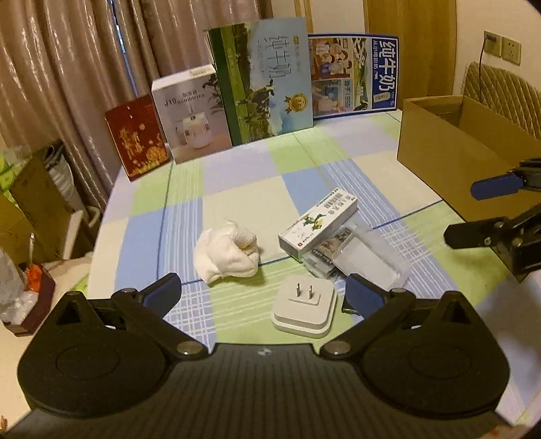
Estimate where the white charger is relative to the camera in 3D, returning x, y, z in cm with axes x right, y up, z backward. (3.9, -9.4, -23.9)
